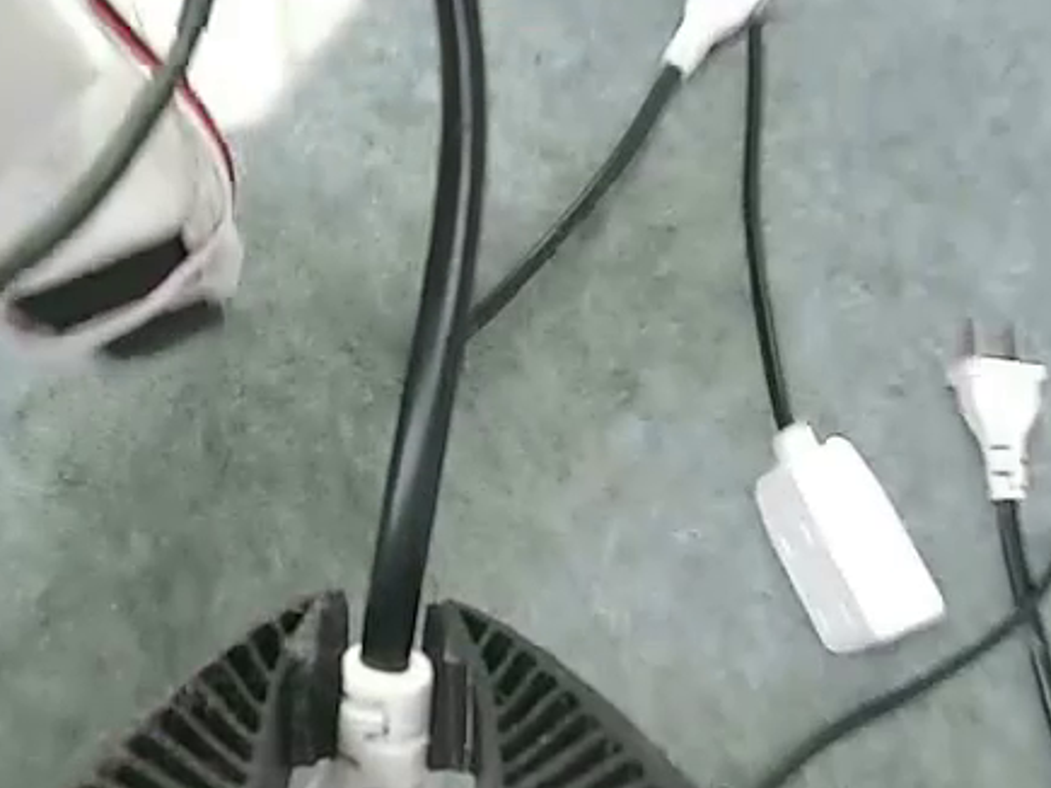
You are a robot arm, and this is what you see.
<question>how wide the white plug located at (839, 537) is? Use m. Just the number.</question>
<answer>0.031</answer>
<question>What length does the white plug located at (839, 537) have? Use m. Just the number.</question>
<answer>0.059</answer>
